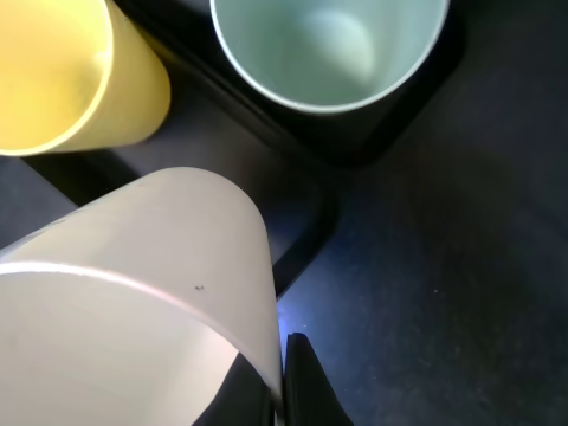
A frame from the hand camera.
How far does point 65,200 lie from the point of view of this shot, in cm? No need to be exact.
Estimated at 22 cm.
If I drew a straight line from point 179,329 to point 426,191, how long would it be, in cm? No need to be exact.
~15 cm
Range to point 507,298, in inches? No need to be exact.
8 in, roughly.
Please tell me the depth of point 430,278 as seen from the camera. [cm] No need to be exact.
Depth: 21 cm.
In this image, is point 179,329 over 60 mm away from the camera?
Yes
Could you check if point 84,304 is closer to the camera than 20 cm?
Yes
